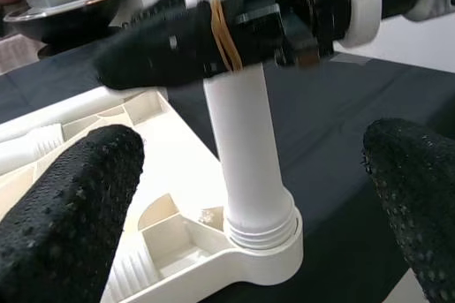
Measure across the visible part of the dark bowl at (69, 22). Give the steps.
Actual span ≈ 24.6 cm
Endpoints: (16, 31), (114, 16)
Span in the image = √((114 - 16)² + (31 - 16)²) = 99 px
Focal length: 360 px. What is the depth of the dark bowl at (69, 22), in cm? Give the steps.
Depth = focal length × actual span / span in the image = 360 × 24.6 / 99 = 89.5 cm
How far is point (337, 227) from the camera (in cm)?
26.7
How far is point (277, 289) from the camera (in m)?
0.237
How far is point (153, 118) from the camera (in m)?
0.460
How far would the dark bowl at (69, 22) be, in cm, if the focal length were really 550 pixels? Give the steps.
Depth = focal length × actual span / span in the image = 550 × 24.6 / 99 = 136.7 cm
